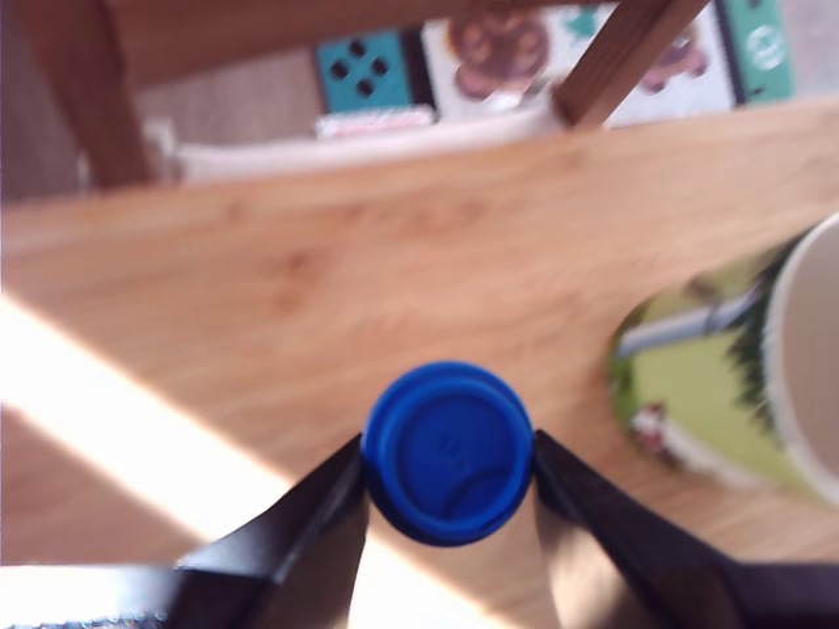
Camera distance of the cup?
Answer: About 16.0cm
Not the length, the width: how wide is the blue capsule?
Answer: About 3.3cm
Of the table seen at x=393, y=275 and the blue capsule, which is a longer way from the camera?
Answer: The table
